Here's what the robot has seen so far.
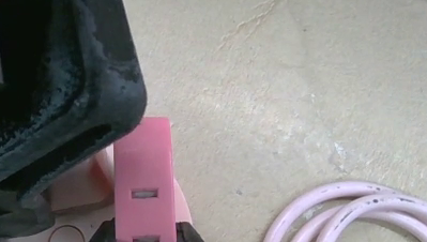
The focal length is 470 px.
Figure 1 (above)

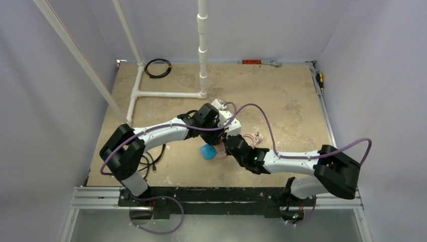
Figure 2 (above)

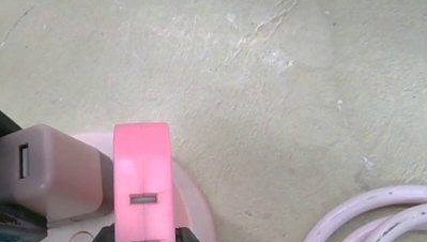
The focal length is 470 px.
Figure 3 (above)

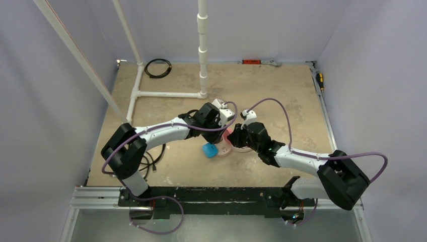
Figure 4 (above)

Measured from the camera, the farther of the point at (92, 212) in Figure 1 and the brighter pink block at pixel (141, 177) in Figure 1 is the point at (92, 212) in Figure 1.
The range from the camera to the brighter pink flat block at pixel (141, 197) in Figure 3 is 12 centimeters.
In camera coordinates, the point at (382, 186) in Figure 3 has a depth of 19 centimeters.
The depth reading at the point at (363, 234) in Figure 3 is 19 centimeters.
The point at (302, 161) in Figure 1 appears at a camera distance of 22 centimeters.
